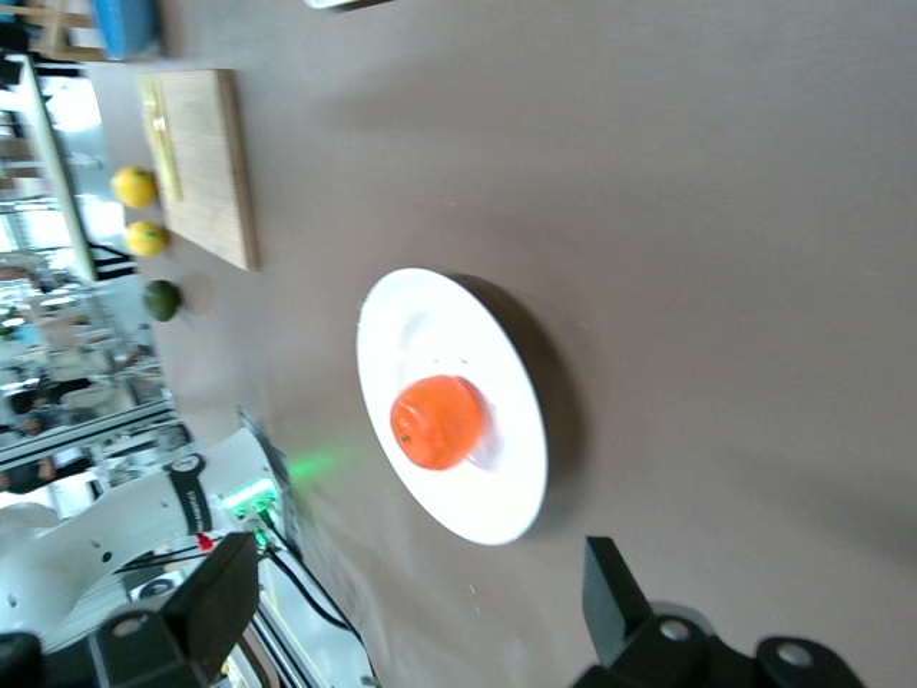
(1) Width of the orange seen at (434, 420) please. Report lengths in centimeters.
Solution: Maybe 6.8cm.
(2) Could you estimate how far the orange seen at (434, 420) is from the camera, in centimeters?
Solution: About 39.0cm from the camera.
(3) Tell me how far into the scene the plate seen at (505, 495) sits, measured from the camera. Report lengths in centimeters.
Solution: About 39.9cm.
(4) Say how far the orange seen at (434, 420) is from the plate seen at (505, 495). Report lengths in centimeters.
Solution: Approximately 7.5cm.
